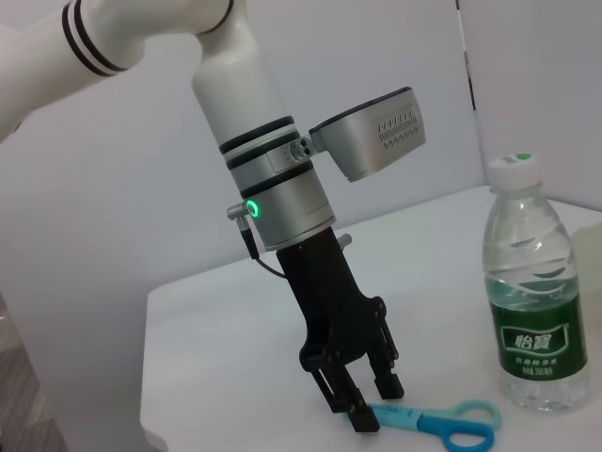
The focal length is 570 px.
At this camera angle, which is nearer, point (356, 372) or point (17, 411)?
point (356, 372)

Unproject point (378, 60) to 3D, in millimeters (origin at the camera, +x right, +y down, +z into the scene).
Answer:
(115, -267, 919)

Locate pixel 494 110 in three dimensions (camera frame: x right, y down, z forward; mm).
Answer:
(299, -186, 918)

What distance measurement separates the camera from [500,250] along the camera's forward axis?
387 millimetres

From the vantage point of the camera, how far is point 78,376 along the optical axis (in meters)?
0.95

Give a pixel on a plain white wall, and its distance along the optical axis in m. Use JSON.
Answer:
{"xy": [376, 56], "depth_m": 0.917}

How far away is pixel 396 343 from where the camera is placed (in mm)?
553

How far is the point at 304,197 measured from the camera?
39.3cm

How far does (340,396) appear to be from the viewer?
1.330 ft

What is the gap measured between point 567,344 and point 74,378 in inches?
31.82

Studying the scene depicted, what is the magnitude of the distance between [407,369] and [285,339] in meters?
0.16

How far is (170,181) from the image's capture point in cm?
89.9

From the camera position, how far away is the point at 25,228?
0.87 meters

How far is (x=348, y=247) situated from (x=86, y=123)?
1.419ft

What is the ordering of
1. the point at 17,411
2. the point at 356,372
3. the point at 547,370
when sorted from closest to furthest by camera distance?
the point at 547,370 → the point at 356,372 → the point at 17,411

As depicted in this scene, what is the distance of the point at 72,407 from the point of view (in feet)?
3.15

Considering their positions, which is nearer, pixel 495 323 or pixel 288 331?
pixel 495 323

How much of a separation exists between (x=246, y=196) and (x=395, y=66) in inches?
23.95
